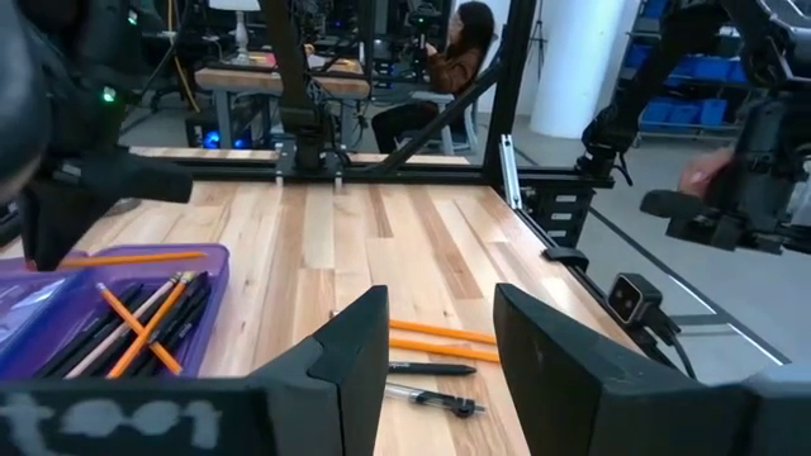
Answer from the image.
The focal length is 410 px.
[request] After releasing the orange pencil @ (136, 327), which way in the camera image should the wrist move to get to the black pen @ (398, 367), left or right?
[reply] right
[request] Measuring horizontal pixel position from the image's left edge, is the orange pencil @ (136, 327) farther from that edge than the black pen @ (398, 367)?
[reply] no
